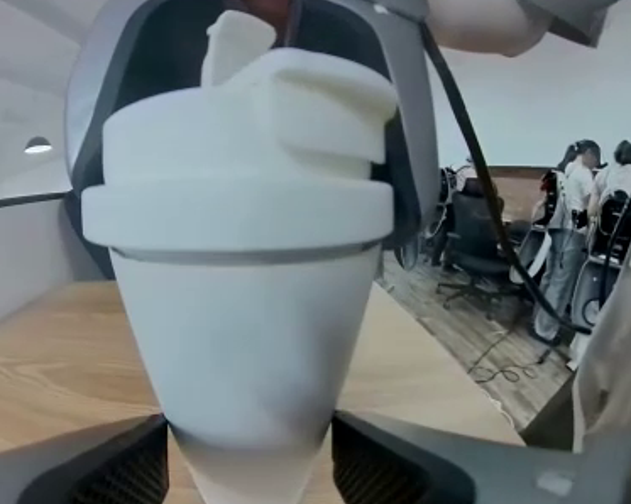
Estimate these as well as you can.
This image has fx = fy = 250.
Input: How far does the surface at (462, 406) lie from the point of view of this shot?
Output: ~21.9 centimetres
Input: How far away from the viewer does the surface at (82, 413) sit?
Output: ~14.7 centimetres
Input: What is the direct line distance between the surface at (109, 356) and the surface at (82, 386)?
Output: ~6.3 centimetres
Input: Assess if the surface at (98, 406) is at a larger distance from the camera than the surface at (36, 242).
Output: no
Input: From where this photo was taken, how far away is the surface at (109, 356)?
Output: ~24.0 centimetres
